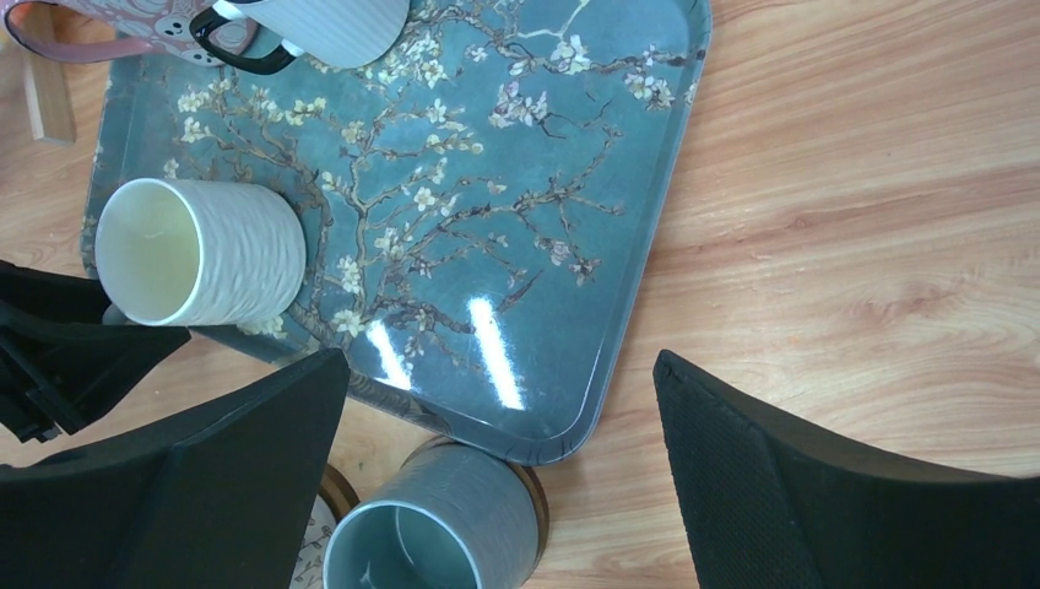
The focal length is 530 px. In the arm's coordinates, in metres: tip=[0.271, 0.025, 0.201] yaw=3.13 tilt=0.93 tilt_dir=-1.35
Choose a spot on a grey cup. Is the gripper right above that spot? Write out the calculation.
Grey cup: at (434, 514)
Where the gripper would land: (597, 331)
Offset right in the image ≈ -0.066 m
Offset up in the image ≈ -0.087 m
Image right, in the arm's axes = (cos(yaw), sin(yaw)) = (cos(3.13), sin(3.13)) = (-1.000, 0.012)
Image up, in the arm's axes = (-sin(yaw), cos(yaw)) = (-0.012, -1.000)
Move = offset right * image right + offset up * image up = -0.066 * (-1.000, 0.012) + (-0.087) * (-0.012, -1.000) = (0.067, 0.086) m
Target = tip + move = (0.271, 0.025) + (0.067, 0.086) = (0.338, 0.111) m
Length of the move = sqrt(0.067^2 + 0.086^2) = 0.109 m
Lined up (within 0.02 m)? 0.109 >= 0.02, so no
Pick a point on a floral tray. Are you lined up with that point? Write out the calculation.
Floral tray: at (467, 160)
Where the gripper would land: (597, 331)
Offset right in the image ≈ -0.082 m
Offset up in the image ≈ 0.109 m
Image right, in the arm's axes = (cos(yaw), sin(yaw)) = (cos(3.13), sin(3.13)) = (-1.000, 0.012)
Image up, in the arm's axes = (-sin(yaw), cos(yaw)) = (-0.012, -1.000)
Move = offset right * image right + offset up * image up = -0.082 * (-1.000, 0.012) + 0.109 * (-0.012, -1.000) = (0.081, -0.110) m
Target = tip + move = (0.271, 0.025) + (0.081, -0.110) = (0.352, -0.085) m
Length of the move = sqrt(0.081^2 + (-0.110)^2) = 0.137 m
Lined up (within 0.02 m)? 0.137 >= 0.02, so no
